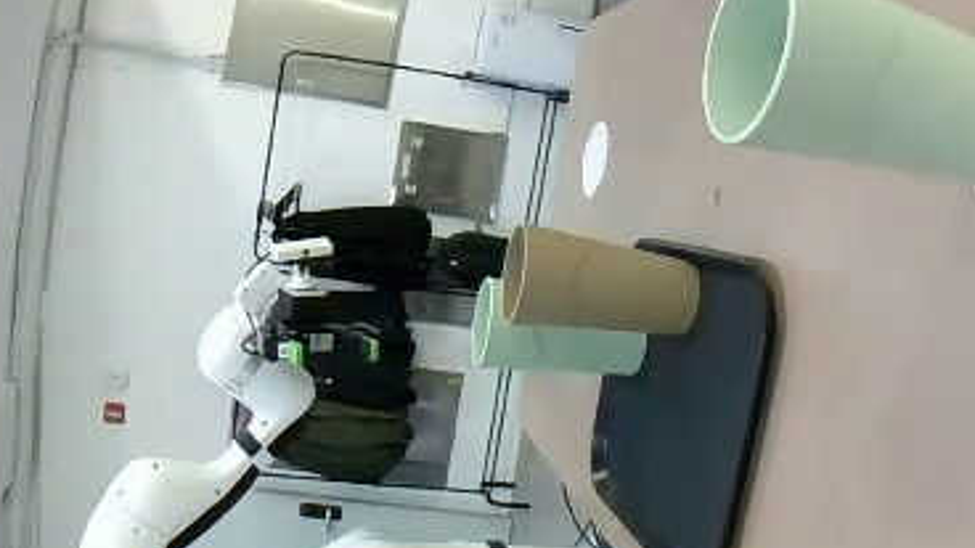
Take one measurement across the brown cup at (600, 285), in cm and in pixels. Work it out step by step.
True size ≈ 7.0 cm
Opposite edges: (598, 327), (604, 243)
Size in pixels = sqrt((604 - 598)^2 + (327 - 243)^2) = 84 px
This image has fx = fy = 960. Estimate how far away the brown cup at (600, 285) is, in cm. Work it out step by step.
Distance from the camera = focal length * true size / size in pixels = 960 * 7.0 / 84 = 80.0 cm
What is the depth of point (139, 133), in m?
4.23
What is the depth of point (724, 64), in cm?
43.1
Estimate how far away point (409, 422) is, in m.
4.71
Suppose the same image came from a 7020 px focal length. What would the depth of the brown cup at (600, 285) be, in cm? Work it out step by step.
Distance from the camera = focal length * true size / size in pixels = 7020 * 7.0 / 84 = 585.0 cm
